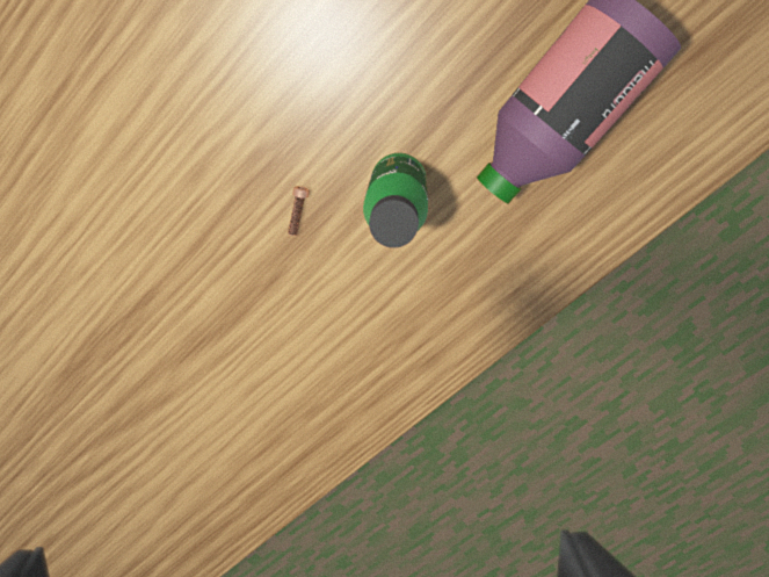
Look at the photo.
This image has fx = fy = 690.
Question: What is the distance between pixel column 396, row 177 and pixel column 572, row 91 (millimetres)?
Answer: 121 millimetres

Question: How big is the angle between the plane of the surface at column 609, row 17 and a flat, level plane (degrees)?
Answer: 40°

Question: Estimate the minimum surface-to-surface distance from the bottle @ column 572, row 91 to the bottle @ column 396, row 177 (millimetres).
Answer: 35 millimetres

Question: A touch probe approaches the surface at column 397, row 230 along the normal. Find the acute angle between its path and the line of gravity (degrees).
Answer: 0°

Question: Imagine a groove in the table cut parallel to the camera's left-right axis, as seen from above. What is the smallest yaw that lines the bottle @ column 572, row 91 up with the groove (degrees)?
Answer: 52°

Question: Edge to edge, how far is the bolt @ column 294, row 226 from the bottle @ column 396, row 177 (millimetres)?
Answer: 47 millimetres

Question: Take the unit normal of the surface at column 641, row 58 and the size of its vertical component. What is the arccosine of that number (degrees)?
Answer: 19°

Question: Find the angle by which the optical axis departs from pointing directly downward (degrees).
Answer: 22°

